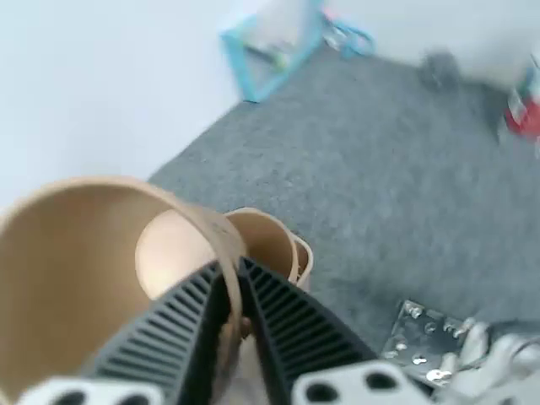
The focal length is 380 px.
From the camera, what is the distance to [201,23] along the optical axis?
0.54 metres

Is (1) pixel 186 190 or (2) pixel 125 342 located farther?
(1) pixel 186 190

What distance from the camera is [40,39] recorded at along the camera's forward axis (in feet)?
1.28

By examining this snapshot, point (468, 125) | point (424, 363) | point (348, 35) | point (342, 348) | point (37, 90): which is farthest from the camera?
point (348, 35)

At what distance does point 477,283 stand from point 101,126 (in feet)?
1.52

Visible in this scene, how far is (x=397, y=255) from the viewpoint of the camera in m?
0.40

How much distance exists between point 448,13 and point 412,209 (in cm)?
35.3

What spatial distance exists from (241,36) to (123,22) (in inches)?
7.49

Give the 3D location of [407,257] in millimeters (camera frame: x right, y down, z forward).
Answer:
(144, 57, 394)

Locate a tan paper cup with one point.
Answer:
(77, 279)

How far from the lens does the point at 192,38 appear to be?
537mm

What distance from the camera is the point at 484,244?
0.39 m

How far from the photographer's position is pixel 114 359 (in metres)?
0.08

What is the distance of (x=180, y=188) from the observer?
1.702 feet

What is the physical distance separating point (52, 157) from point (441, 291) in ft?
1.49

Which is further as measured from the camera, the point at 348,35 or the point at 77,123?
the point at 348,35

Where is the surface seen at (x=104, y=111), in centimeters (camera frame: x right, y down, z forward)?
(-20.6, -11.5, 48.1)

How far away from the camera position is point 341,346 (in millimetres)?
85
